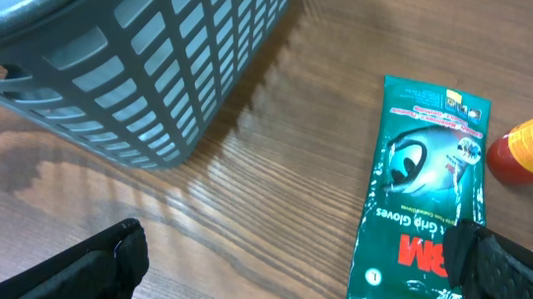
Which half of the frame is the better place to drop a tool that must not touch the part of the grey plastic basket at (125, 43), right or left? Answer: Right.
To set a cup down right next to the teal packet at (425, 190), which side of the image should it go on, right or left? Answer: Right.
